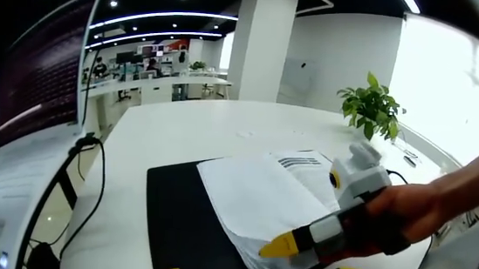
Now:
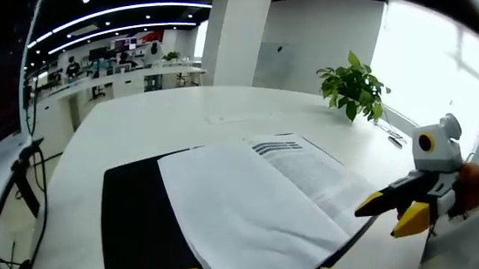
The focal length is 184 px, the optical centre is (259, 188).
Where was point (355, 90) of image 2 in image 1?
[373, 110]
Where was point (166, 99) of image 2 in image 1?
[196, 110]
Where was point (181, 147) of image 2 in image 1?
[216, 155]
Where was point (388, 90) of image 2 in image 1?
[404, 111]
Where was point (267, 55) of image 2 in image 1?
[291, 71]
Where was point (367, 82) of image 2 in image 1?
[385, 102]
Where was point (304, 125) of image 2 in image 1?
[323, 143]
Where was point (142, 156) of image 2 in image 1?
[181, 160]
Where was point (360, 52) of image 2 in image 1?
[379, 72]
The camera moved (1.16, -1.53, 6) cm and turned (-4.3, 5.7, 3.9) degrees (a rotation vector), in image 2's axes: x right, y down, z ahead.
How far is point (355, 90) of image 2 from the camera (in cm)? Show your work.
Same point in image 1: (373, 110)
Lens distortion: too large to triangulate
Depth ≈ 71.7 cm
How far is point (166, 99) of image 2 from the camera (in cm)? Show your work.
Same point in image 1: (196, 110)
Lens distortion: too large to triangulate
Depth ≈ 63.4 cm
